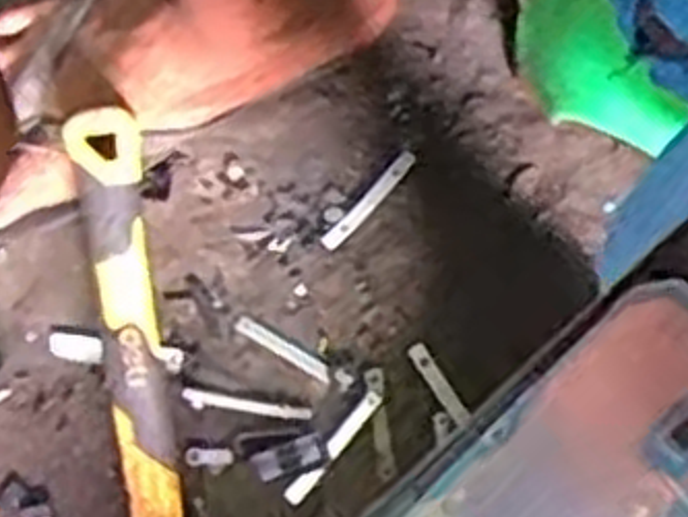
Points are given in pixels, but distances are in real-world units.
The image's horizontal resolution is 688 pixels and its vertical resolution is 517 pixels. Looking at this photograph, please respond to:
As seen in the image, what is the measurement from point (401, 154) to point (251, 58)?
0.120m

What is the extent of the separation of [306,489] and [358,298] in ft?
0.333

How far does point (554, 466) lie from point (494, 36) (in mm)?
571

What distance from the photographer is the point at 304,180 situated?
735mm

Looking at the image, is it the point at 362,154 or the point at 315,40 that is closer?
the point at 315,40

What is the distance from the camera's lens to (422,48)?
745 mm

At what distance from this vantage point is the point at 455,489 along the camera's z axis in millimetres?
210

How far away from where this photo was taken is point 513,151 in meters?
0.736

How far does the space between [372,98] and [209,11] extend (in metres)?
0.151

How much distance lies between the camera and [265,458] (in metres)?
0.697

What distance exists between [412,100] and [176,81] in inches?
5.78

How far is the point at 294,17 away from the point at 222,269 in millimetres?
150

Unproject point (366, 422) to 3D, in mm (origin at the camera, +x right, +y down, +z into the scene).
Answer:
(11, 83, 700)

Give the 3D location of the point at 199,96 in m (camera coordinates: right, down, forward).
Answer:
(-0.070, -0.079, 0.670)

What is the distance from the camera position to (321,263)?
723 millimetres

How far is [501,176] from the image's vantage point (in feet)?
2.406

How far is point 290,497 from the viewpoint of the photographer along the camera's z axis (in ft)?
2.264

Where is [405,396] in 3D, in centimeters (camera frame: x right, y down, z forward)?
(3.1, 7.0, 70.6)

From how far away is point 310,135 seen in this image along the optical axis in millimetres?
739
